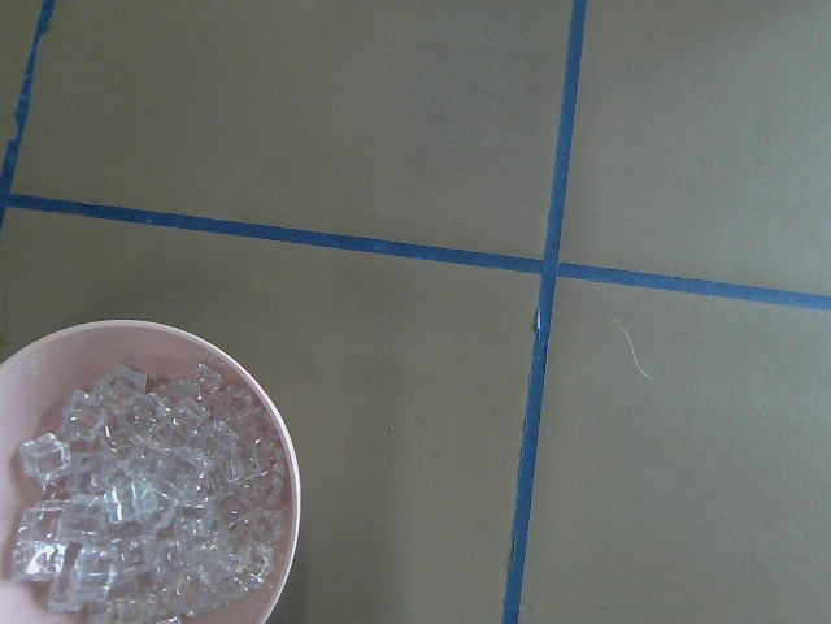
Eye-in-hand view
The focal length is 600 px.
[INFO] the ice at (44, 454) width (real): 2.9cm
